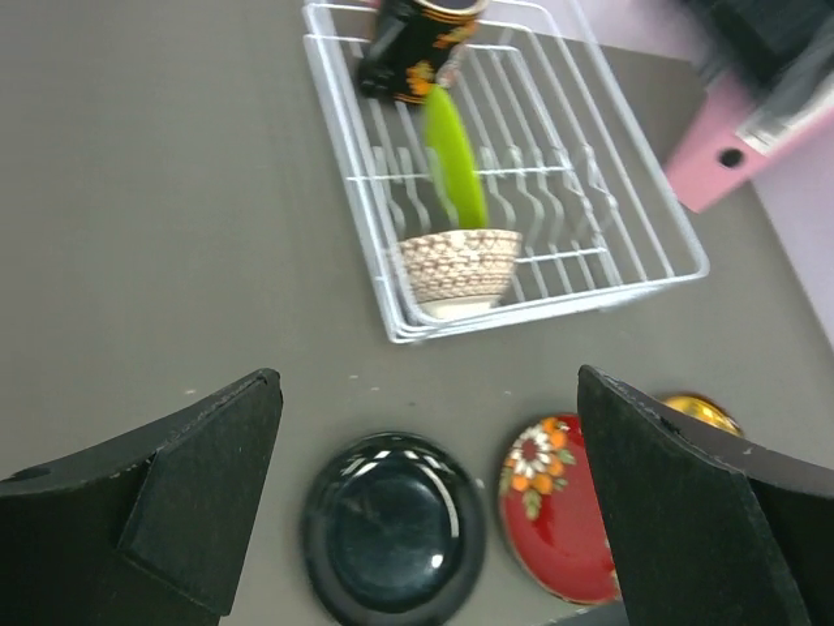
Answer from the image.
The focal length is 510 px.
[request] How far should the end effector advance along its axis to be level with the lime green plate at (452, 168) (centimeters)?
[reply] 28.4
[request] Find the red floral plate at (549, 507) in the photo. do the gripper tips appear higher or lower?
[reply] Higher.
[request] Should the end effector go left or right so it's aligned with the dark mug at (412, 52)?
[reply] left
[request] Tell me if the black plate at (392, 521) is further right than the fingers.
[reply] No.
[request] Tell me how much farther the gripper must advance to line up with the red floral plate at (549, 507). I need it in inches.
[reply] 3.0
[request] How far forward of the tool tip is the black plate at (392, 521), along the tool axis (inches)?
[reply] 2.0
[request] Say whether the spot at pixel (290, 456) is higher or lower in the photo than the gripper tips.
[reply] Lower.
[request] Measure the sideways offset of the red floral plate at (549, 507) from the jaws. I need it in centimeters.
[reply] right: 10.9
